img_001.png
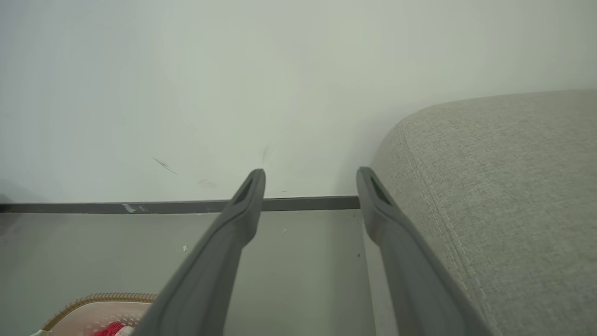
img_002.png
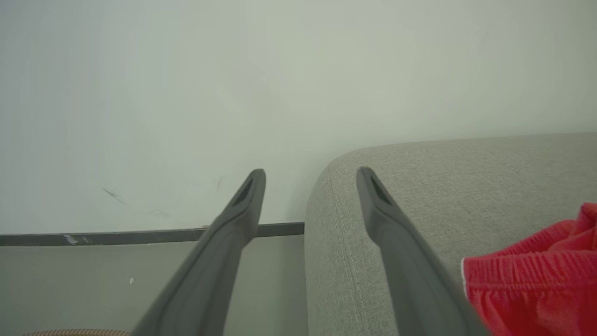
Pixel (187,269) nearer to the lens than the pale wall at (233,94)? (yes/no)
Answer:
Yes
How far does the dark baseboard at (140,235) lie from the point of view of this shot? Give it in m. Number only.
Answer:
0.611
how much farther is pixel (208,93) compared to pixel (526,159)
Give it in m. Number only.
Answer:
0.154
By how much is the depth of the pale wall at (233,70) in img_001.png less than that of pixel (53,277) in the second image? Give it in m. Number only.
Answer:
0.161
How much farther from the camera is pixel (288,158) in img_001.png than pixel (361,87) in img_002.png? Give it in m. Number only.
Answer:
0.099
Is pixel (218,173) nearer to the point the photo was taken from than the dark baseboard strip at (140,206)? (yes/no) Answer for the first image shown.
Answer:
Yes
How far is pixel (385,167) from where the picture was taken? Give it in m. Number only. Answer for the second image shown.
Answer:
0.273
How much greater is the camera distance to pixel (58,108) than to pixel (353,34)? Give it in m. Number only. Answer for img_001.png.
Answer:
0.137
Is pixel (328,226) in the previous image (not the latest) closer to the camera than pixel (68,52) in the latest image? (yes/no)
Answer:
No
